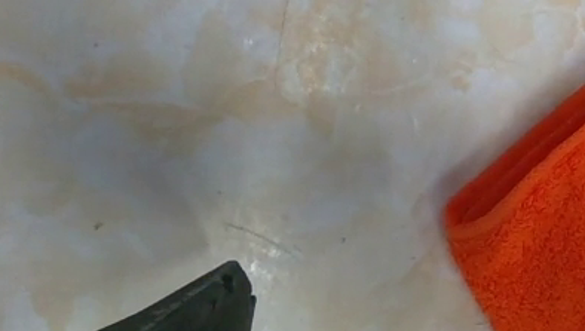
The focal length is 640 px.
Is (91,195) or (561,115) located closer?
(91,195)

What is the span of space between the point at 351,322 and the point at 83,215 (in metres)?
0.080

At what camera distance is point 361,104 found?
0.172 m

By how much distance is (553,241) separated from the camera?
19.9cm

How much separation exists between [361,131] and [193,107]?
44 millimetres

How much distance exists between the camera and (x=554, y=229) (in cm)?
19.8

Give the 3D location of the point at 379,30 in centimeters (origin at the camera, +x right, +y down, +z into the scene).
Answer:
(2.3, -3.5, 16.8)

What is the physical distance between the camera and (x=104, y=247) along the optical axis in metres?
0.158

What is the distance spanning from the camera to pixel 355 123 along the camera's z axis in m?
0.173

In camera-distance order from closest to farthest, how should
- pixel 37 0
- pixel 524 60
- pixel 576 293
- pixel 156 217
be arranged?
1. pixel 37 0
2. pixel 156 217
3. pixel 524 60
4. pixel 576 293

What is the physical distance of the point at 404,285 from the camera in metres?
0.194

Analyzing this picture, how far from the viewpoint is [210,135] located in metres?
0.160

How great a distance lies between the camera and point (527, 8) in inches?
7.20

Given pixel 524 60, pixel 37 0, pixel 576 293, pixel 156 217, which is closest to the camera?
pixel 37 0

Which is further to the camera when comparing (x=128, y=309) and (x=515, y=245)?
(x=515, y=245)

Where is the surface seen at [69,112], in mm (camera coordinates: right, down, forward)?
(-45, -11, 148)

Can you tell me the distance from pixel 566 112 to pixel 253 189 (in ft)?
0.343

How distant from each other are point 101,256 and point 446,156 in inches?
3.74

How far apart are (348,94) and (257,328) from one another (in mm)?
68

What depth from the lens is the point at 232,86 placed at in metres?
0.158

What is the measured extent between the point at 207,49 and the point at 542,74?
0.339 ft

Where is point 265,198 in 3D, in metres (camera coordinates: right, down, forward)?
(-0.006, 0.008, 0.169)

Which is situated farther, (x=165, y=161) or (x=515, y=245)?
(x=515, y=245)
